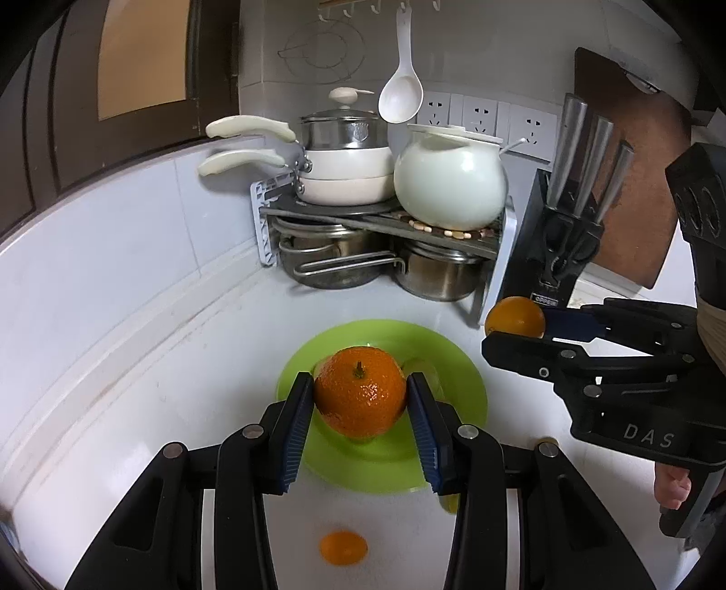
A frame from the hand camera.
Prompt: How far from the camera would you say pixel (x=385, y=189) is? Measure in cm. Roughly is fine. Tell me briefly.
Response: Depth: 38 centimetres.

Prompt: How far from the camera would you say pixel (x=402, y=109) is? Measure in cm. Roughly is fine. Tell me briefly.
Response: Depth: 32 centimetres.

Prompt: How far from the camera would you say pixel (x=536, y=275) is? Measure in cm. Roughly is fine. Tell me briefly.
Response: Depth: 31 centimetres.

